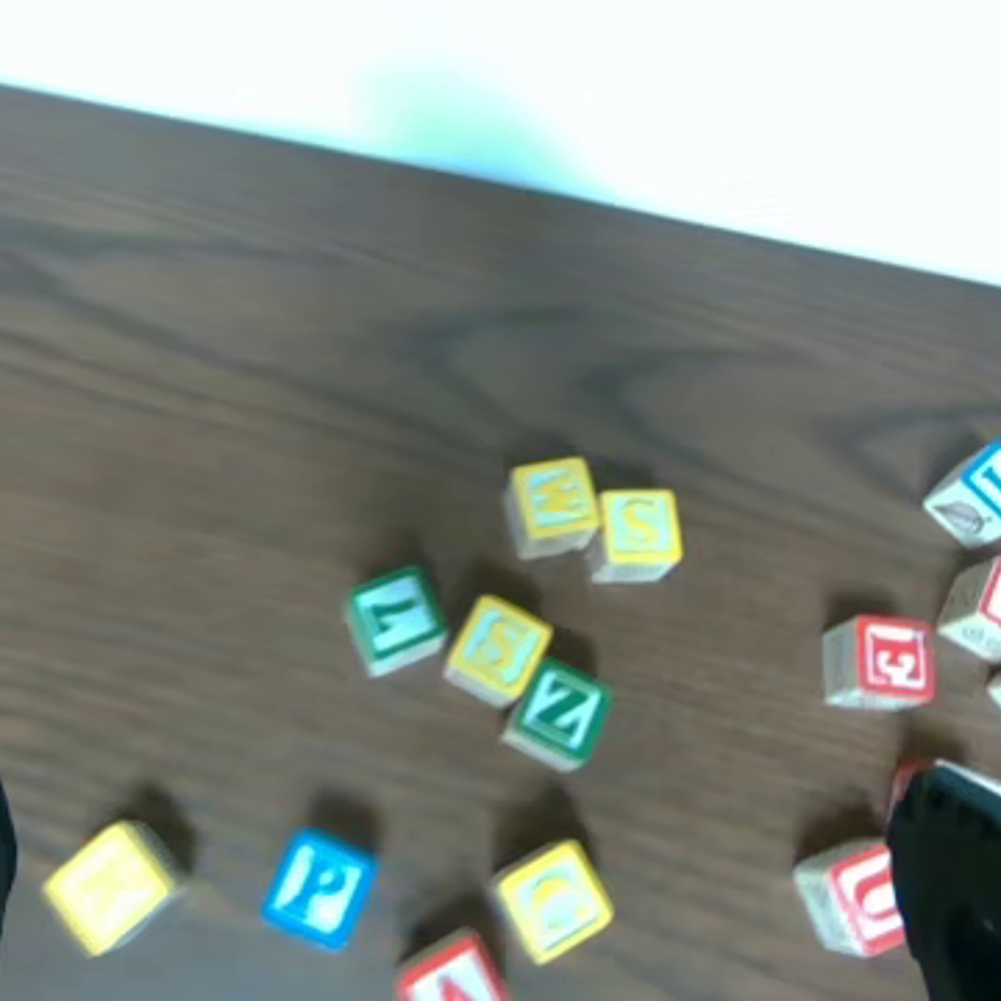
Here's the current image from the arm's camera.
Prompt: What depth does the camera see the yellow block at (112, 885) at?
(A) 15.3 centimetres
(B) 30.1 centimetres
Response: (B) 30.1 centimetres

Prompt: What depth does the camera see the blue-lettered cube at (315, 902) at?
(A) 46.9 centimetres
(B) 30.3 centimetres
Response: (B) 30.3 centimetres

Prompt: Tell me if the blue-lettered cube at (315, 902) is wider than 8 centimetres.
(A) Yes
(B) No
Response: (B) No

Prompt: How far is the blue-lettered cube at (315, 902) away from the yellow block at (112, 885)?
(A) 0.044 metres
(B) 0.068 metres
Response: (B) 0.068 metres

